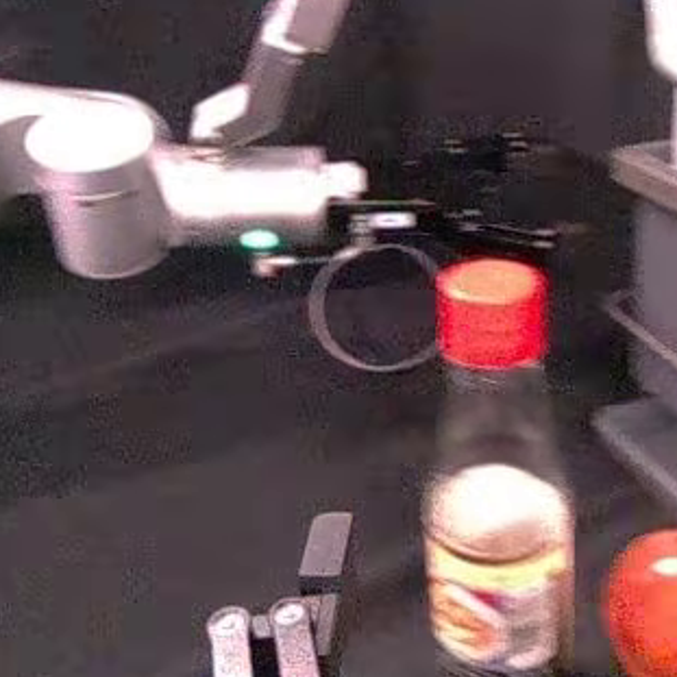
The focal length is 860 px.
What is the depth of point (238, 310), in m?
0.609
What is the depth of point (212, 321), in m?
0.597
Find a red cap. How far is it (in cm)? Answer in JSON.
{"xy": [493, 301], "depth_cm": 24.3}
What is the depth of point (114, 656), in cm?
33.8
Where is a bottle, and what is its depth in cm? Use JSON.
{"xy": [497, 508], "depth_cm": 25.4}
